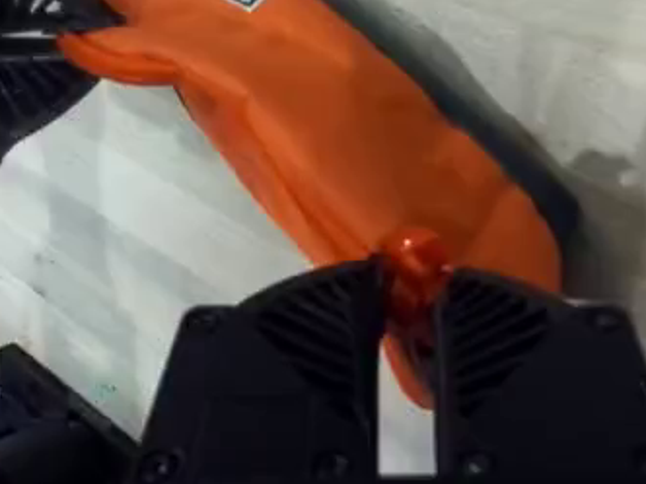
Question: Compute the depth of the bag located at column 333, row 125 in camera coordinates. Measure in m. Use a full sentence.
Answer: The bag located at column 333, row 125 sits 0.221 metres from the camera.

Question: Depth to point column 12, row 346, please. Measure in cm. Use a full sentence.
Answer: The estimated depth of point column 12, row 346 from the camera is 56.6 centimetres.

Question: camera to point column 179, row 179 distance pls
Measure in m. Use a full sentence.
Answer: Point column 179, row 179 sits 0.395 metres from the camera.

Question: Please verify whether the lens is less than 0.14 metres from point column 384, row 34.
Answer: Nope

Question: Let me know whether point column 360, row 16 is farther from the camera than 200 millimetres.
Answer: Yep

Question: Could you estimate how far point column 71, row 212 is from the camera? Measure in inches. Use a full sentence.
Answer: The z-distance from the camera to point column 71, row 212 is 18.5 inches.

